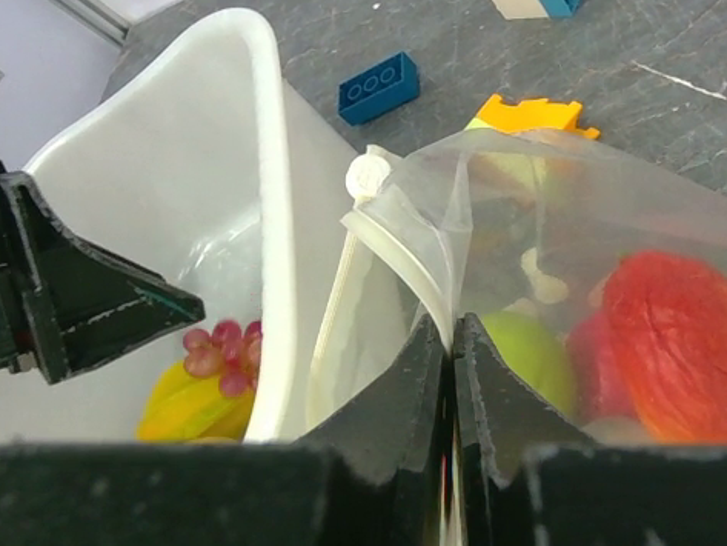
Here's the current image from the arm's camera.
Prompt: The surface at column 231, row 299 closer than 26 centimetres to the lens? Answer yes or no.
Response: no

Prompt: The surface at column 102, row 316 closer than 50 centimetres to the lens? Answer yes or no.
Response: yes

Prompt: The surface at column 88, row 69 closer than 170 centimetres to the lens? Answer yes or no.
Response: yes

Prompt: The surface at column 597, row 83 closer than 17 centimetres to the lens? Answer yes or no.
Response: no

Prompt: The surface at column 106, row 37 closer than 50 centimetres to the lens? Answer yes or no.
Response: no

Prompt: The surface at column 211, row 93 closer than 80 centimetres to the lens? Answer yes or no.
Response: yes

